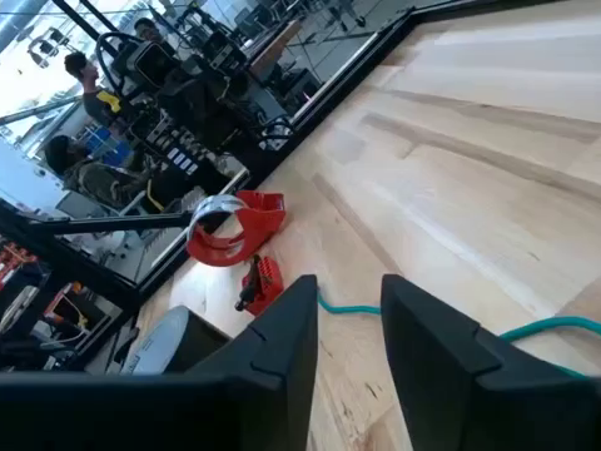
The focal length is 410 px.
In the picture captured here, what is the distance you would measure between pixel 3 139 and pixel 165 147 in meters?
4.136

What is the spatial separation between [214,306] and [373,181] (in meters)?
0.264

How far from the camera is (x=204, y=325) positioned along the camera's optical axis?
1.262ft

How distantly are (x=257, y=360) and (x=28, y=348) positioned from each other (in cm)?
94.7

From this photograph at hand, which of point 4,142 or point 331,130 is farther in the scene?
point 4,142

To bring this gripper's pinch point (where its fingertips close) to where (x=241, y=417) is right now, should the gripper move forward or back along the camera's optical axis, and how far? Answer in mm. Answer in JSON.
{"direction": "back", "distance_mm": 74}

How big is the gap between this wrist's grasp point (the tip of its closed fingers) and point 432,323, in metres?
0.036

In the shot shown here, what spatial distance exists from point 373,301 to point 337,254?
0.300 ft

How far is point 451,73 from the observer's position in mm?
481

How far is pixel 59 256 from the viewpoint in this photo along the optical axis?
70.3cm

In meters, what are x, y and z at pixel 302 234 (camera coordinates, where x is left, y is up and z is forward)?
(-0.003, -0.011, 0.487)

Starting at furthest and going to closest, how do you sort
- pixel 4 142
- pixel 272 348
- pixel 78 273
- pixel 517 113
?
pixel 4 142
pixel 78 273
pixel 517 113
pixel 272 348

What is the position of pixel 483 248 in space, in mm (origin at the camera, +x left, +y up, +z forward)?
(-126, -16, 272)

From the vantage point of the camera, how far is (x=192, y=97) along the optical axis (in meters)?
0.522

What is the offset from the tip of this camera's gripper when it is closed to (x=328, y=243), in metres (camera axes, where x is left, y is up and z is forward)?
(-0.016, -0.002, 0.321)

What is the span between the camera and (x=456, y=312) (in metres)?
0.080

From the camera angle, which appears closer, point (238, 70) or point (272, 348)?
point (272, 348)

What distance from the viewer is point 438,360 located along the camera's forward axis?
0.069 metres

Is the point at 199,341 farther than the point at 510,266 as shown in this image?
Yes

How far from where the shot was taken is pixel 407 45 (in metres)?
0.664

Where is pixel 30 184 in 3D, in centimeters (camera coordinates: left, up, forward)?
(257.5, 38.9, 391.4)

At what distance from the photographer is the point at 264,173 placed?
74.1 cm

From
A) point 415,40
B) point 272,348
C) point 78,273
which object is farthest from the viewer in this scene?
point 78,273

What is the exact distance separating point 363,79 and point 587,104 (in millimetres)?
467

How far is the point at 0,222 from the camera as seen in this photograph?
0.653m

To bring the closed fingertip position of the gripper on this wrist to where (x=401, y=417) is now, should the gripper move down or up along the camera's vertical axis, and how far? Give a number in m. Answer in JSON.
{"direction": "down", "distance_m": 0.096}

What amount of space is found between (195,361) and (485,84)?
38.7cm
